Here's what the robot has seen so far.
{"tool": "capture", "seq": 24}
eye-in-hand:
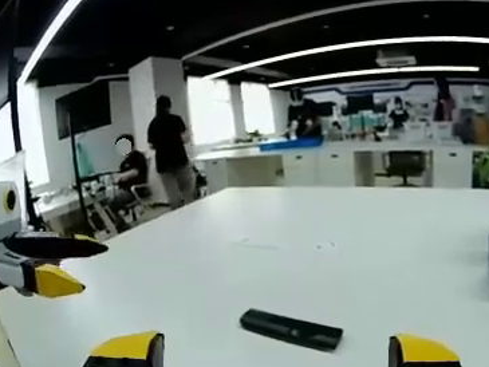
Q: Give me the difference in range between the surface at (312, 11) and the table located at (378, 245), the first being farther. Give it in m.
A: 2.37m
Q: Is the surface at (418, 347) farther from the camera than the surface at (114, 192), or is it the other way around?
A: The surface at (114, 192)
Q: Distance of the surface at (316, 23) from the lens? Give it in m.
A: 3.29m
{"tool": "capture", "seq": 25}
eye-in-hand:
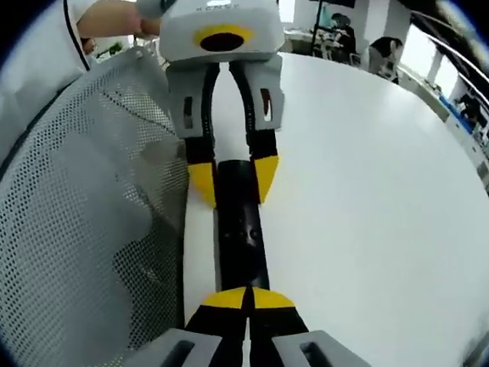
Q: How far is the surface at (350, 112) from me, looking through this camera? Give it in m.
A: 0.30m
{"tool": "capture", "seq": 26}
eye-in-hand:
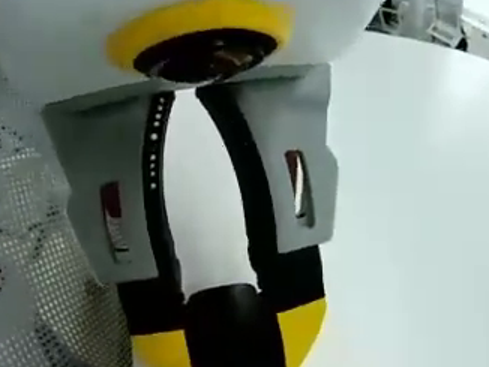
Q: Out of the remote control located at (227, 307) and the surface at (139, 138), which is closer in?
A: The surface at (139, 138)
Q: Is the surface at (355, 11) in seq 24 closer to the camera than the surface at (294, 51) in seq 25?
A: No
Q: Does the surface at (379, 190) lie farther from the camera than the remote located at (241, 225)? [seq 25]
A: Yes
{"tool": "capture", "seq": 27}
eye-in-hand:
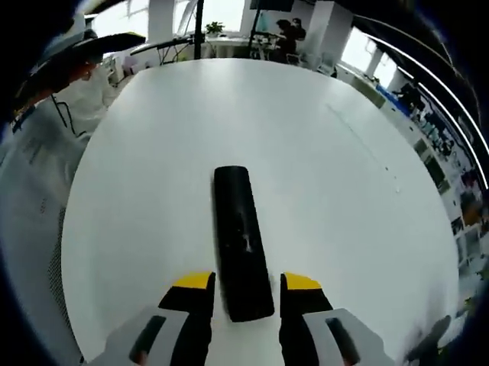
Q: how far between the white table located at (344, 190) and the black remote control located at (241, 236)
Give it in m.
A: 0.17m
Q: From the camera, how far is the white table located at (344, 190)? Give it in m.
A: 0.20m
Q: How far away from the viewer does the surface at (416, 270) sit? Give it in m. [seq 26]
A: 0.18m
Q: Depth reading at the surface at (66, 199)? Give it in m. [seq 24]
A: 1.91m
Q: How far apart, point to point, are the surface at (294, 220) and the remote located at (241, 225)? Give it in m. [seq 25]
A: 0.05m
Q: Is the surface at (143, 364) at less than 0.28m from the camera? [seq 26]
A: Yes
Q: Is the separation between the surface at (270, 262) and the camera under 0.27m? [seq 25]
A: Yes
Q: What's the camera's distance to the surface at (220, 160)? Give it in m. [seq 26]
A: 0.26m
